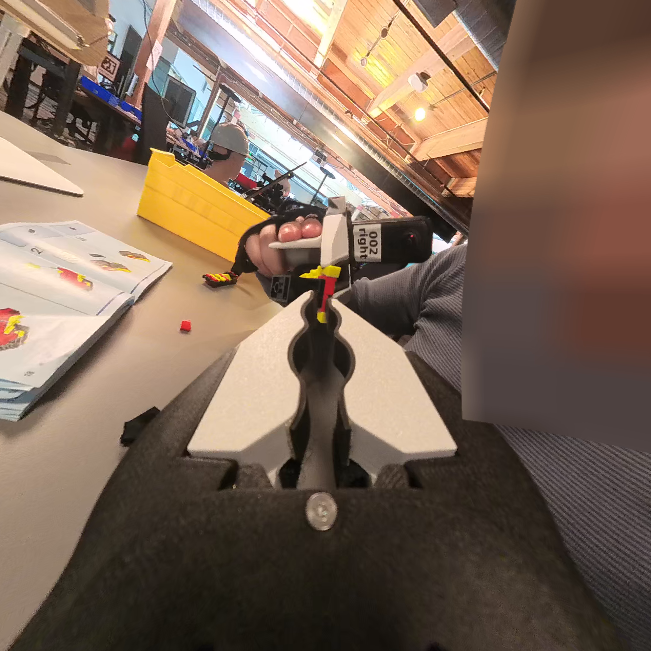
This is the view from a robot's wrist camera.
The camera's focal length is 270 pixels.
Query: Checking: how far is point (x=286, y=60) from my camera right now? Give it in m.
Result: 4.611 meters
Query: Estimate depth: point (x=341, y=258). Give it in m.
Result: 0.166 meters
Query: Point (x=455, y=113) is how far from the camera? Give it in m.
Result: 4.249 meters
Query: Tell me the distance from the viewpoint to point (x=247, y=44). Give it in m.
Result: 4.471 meters
Query: Give me the depth of point (x=97, y=7). Give it in m.
Result: 0.364 meters
Query: Judging from the image, how far is point (x=100, y=371) from point (x=286, y=60)? Give it in m.
Result: 6.354 meters
Query: Need the closer of point (x=448, y=268) and point (x=100, y=371) to the camera.
Result: point (x=100, y=371)
Query: Distance, point (x=247, y=44) to point (x=455, y=113)? Give it in m.
Result: 3.560 meters
